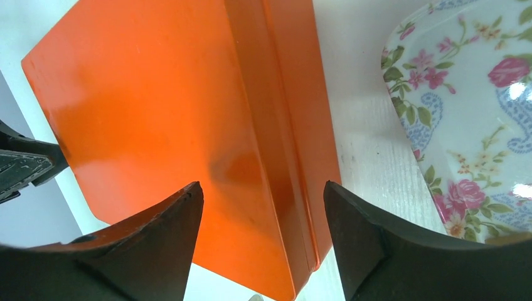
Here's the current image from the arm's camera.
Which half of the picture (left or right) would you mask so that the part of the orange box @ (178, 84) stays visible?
right
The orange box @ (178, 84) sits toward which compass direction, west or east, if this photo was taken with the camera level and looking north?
west
